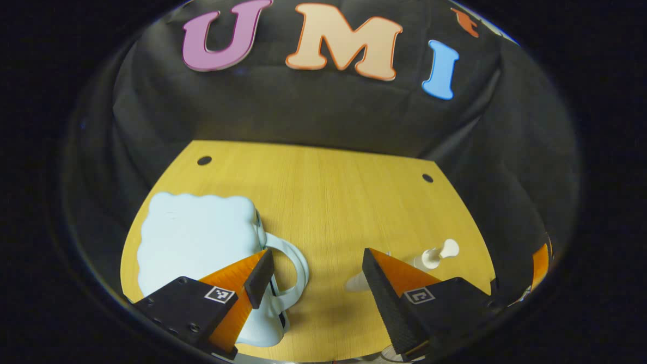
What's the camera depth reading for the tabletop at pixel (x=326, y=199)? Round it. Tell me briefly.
The camera sees the tabletop at pixel (x=326, y=199) at a depth of 48 cm.
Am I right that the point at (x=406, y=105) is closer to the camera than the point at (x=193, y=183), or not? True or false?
false
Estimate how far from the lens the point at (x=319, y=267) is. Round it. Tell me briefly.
The point at (x=319, y=267) sits 32 cm from the camera.
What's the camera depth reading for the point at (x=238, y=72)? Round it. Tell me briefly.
The point at (x=238, y=72) appears at a camera distance of 41 cm.
